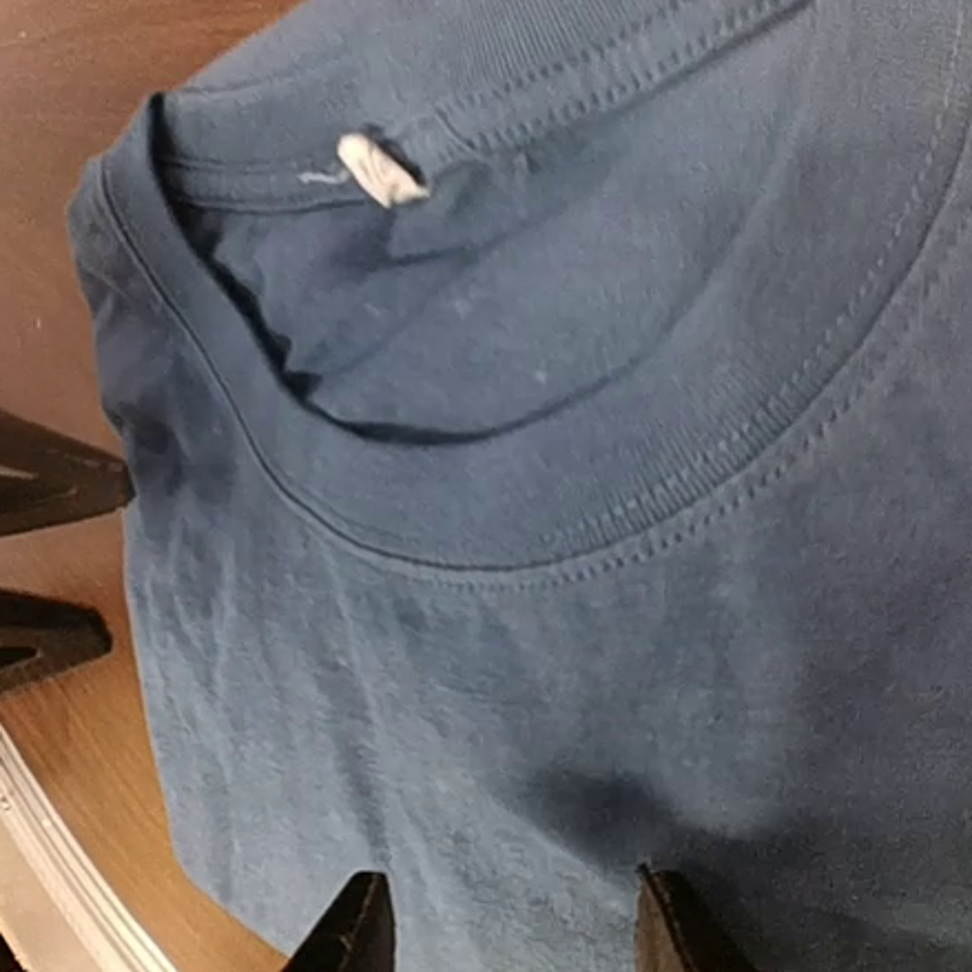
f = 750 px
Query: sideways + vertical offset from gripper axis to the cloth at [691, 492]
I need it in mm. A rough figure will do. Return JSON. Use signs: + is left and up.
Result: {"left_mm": -21, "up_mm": 53}
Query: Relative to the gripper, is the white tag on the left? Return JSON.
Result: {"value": true}
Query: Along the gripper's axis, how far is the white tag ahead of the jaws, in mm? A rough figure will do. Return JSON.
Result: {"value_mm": 61}
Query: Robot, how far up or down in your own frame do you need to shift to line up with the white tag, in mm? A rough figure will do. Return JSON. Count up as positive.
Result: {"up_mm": 90}
